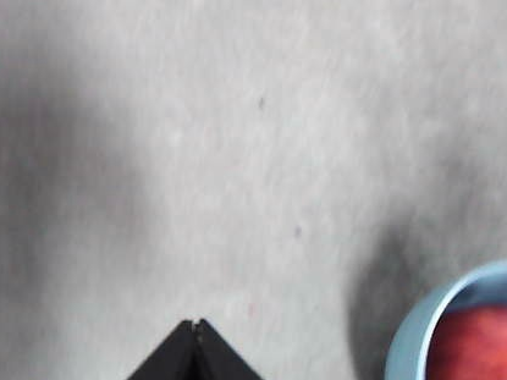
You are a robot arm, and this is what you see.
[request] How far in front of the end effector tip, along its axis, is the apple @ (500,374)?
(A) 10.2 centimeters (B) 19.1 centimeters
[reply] (A) 10.2 centimeters
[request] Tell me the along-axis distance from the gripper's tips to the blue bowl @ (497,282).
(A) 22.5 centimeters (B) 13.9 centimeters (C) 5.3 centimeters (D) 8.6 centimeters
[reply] (B) 13.9 centimeters
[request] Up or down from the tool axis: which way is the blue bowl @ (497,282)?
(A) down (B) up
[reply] (A) down
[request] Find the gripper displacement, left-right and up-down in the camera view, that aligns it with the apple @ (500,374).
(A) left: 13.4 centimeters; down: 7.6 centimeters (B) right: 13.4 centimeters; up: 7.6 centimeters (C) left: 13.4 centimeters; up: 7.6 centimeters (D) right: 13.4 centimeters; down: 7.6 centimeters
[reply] (D) right: 13.4 centimeters; down: 7.6 centimeters
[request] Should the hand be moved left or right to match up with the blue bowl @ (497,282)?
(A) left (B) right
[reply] (B) right
